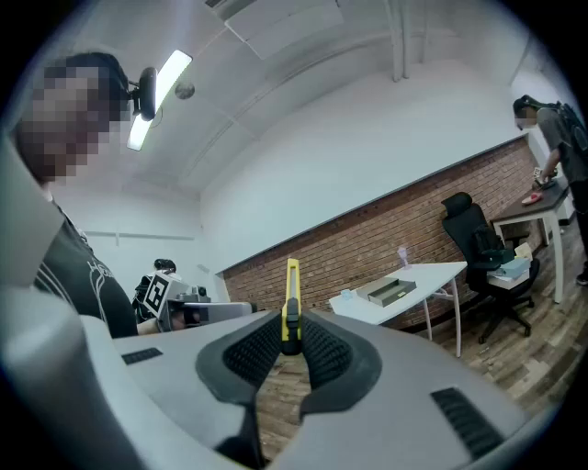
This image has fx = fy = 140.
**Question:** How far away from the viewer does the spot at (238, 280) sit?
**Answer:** I'd say 1.98 m.

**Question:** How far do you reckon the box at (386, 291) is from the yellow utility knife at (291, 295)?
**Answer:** I'd say 0.86 m.

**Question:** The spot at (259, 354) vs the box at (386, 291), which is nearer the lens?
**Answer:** The spot at (259, 354) is nearer the lens.

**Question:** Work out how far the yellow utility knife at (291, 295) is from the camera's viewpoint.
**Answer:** That's 0.12 m.

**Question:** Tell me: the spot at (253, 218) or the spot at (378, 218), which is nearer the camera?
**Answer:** Looks like the spot at (378, 218).

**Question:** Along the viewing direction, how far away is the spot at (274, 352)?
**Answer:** Maybe 0.09 m.

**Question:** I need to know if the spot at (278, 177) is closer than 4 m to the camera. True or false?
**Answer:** True.

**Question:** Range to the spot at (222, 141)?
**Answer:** I'd estimate 1.65 m.

